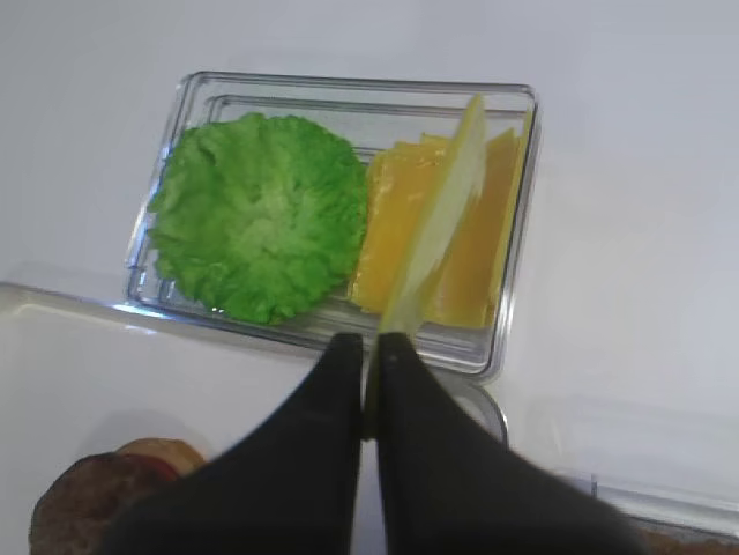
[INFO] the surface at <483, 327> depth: 24.3 cm
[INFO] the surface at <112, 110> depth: 42.0 cm
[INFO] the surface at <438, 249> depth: 14.0 cm
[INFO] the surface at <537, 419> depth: 28.3 cm
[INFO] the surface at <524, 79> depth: 32.7 cm
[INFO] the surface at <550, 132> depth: 31.5 cm
